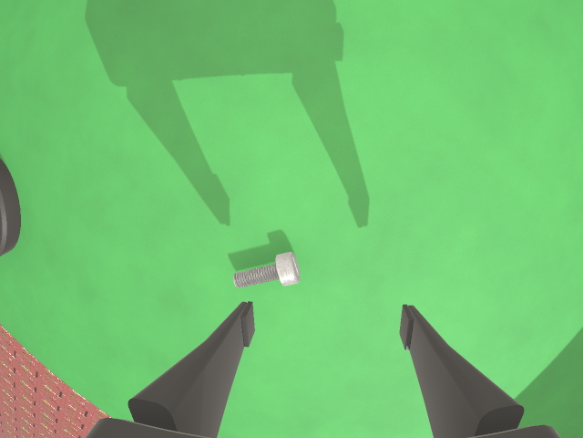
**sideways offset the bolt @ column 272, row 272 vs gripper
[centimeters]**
3.2cm to the left

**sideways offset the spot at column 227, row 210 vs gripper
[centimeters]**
6.0cm to the left

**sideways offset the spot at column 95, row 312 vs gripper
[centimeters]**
18.5cm to the left

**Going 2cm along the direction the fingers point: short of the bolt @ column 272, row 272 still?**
yes

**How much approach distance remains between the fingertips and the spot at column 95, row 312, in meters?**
approximately 0.049m

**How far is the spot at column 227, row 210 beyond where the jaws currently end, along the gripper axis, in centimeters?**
approximately 4.5cm

